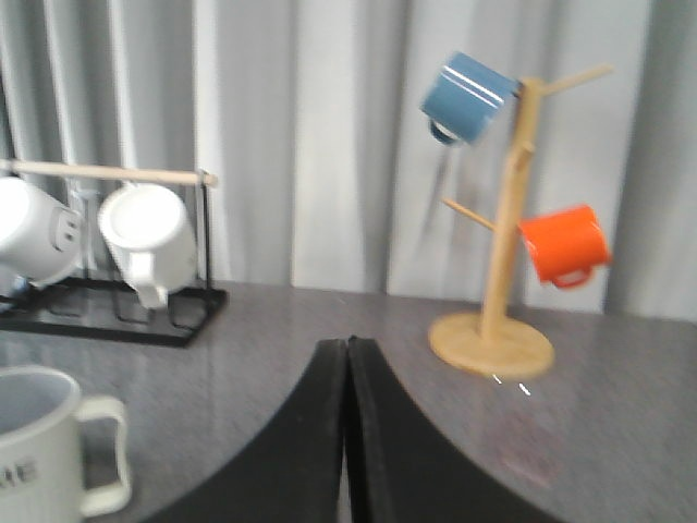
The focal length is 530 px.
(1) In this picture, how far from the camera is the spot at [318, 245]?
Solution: Roughly 733 millimeters.
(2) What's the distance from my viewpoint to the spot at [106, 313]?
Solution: Roughly 623 millimeters.
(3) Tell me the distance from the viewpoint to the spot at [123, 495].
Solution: Roughly 356 millimeters.
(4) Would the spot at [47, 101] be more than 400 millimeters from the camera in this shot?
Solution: Yes.
